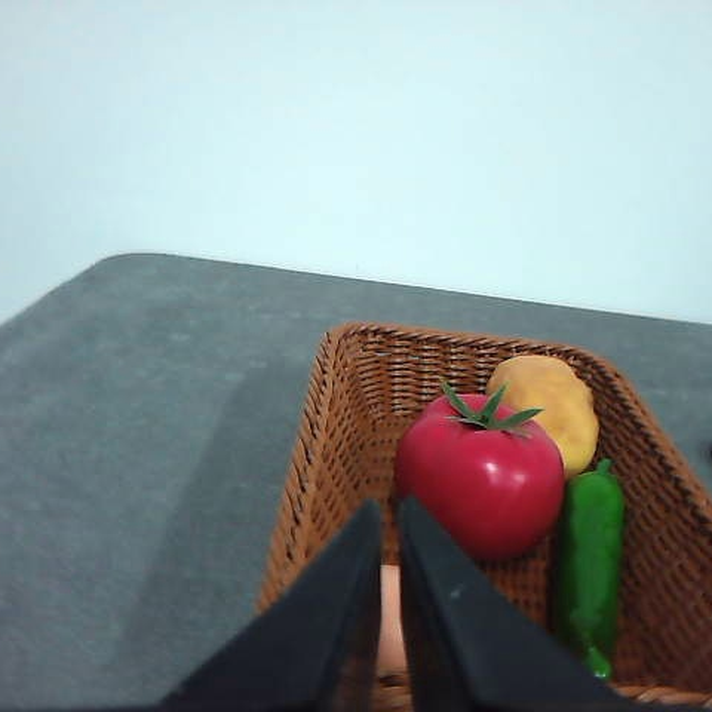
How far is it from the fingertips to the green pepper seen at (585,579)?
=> Around 8.1 inches
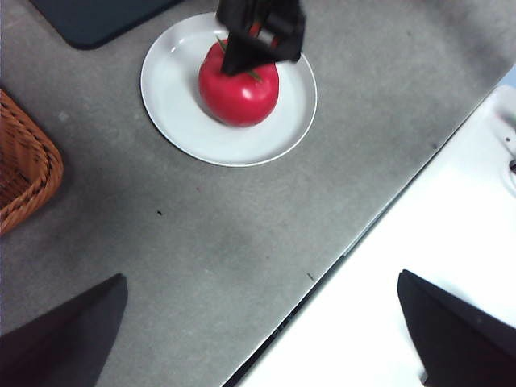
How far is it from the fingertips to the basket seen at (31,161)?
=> Around 10.5 inches
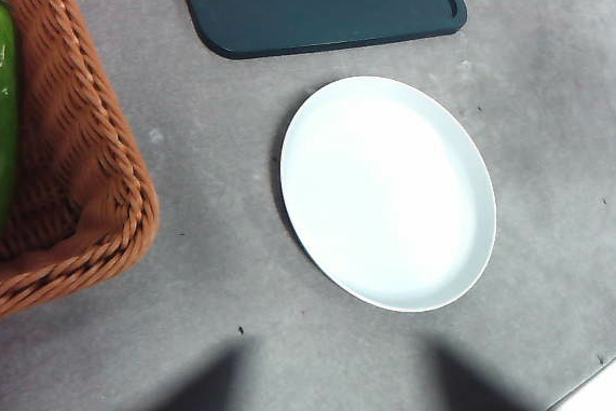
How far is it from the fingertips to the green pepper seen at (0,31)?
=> Around 10.0 inches
